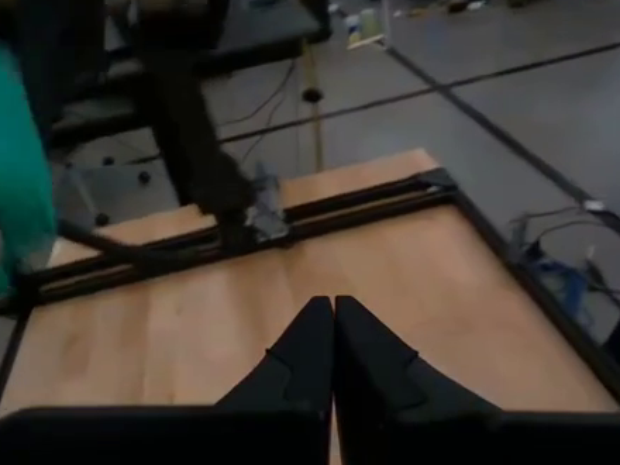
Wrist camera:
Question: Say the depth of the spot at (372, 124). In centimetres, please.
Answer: 266.9 cm

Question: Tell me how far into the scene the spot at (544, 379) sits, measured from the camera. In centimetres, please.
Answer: 51.6 cm

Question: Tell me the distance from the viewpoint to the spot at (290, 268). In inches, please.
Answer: 28.1 in

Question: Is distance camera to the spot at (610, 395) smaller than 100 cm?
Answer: yes

